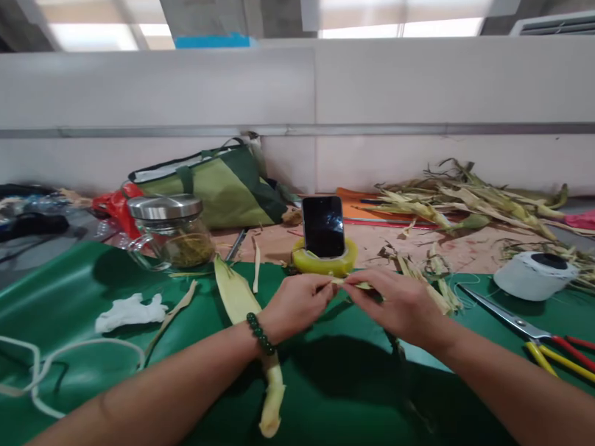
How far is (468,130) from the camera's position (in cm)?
53.3

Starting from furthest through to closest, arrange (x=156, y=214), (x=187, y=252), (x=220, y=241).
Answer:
1. (x=220, y=241)
2. (x=187, y=252)
3. (x=156, y=214)

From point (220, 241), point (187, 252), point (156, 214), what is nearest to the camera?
point (156, 214)

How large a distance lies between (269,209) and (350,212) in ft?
0.726

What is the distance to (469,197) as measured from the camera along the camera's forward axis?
1.871 ft

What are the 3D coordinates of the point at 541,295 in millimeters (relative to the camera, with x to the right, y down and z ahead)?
(381, 149, 342)

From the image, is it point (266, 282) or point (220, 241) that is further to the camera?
point (220, 241)

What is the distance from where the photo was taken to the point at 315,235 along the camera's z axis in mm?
427

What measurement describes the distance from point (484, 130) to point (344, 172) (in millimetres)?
369

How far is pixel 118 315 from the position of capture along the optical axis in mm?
355

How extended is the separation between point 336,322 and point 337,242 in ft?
0.564

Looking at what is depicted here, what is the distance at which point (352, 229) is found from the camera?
0.554 m

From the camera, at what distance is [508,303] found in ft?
1.171

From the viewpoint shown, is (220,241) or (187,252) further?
(220,241)

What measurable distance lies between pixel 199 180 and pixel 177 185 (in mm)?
41

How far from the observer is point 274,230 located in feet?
1.872

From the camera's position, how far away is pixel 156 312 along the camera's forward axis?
362 mm

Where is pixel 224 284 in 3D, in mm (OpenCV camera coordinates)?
(-119, 134, 388)

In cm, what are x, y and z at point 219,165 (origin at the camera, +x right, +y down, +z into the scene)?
(-15.7, -15.4, 46.7)

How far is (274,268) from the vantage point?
1.466ft

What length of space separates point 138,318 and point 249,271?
0.177 meters

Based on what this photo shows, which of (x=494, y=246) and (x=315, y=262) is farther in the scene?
(x=494, y=246)

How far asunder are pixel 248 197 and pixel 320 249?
0.752 ft
